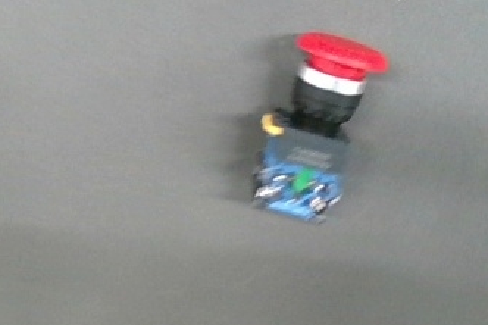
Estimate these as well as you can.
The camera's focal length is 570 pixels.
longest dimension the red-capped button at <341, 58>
The real-world length of the red-capped button at <341, 58> comes to approximately 35 millimeters.
